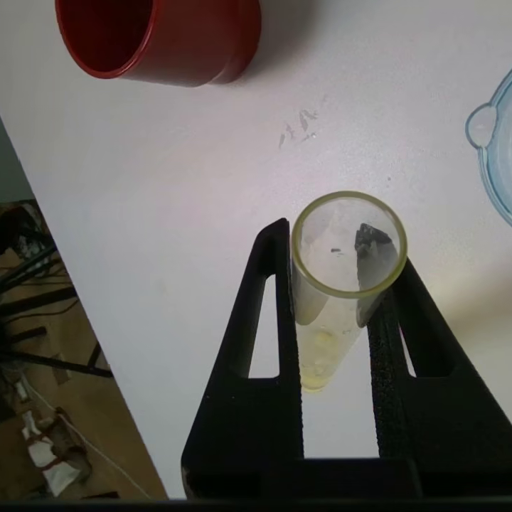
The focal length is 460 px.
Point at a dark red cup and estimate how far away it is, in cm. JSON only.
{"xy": [158, 35], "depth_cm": 22.0}
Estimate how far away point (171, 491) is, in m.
0.428
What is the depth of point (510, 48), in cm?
21.8
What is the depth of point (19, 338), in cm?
212.6
